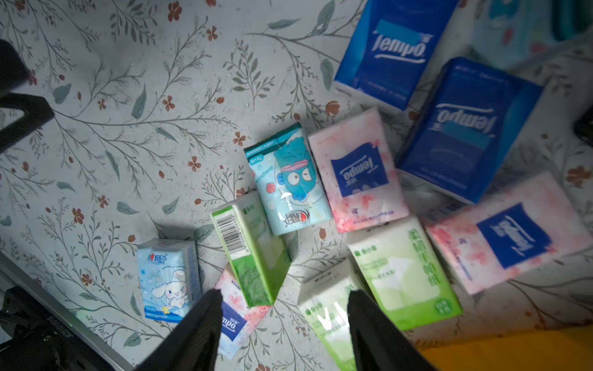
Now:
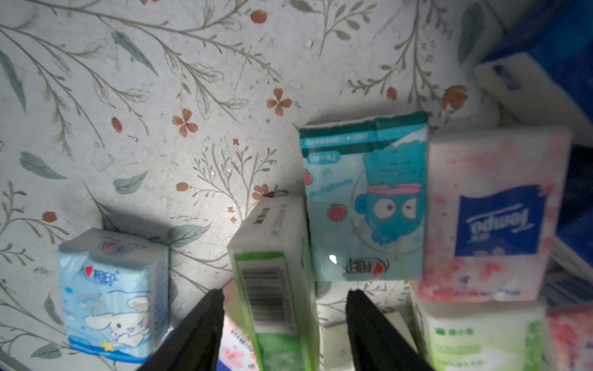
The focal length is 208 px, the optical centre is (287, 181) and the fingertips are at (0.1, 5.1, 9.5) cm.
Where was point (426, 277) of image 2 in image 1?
[334, 216]
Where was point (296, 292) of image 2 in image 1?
[244, 228]
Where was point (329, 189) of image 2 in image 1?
[263, 175]
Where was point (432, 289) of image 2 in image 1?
[340, 223]
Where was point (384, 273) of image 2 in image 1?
[307, 219]
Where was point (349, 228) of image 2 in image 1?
[279, 195]
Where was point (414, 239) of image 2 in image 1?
[316, 192]
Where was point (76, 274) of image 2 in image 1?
[146, 260]
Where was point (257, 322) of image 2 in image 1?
[230, 252]
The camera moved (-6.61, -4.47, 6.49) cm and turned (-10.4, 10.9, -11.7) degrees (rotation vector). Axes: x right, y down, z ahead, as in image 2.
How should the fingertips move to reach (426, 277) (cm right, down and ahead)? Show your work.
Same point in image 1: (334, 216)
Lens distortion: small
With the camera's turn undone = (334, 216) rotated by (10.4, -10.9, 11.7) degrees = (289, 182)
Shift in x = 289 - 426 = -137 px
Pixels from centre = 289 - 287 = 2 px
Depth = (focal length × move right - pixels from centre × move ahead) / shift = (208 × (-6.61) - 2 × 6.49) / (-137) = (-1374.88 - 12.98) / (-137) = -1387.86 / (-137) = 10.1 cm
Right of the camera ≈ 6.8 cm
Down from the camera ≈ 4.3 cm
From the fingertips = (right, down, depth) - fingertips = (6.8, 4.3, 10.1) - (0.1, 5.1, 9.5) = (6.7, -0.8, 0.6) cm
Between the fingers? no
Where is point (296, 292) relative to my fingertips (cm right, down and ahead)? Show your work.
Same point in image 1: (244, 228)
Lens distortion: small
With the camera's turn undone = (244, 228) rotated by (10.4, -10.9, 11.7) degrees = (197, 177)
Shift in y = 177 - 292 = -115 px
Pixels from centre = 177 - 181 = -4 px
Depth = (focal length × move down - pixels from centre × move ahead) / shift = (208 × (-4.47) - (-4) × 6.49) / (-115) = (-929.76 - (-25.96)) / (-115) = -903.8 / (-115) = 7.9 cm
Right of the camera ≈ 0.3 cm
Down from the camera ≈ 3.9 cm
From the fingertips = (right, down, depth) - fingertips = (0.3, 3.9, 7.9) - (0.1, 5.1, 9.5) = (0.2, -1.2, -1.6) cm
Between the fingers? maybe
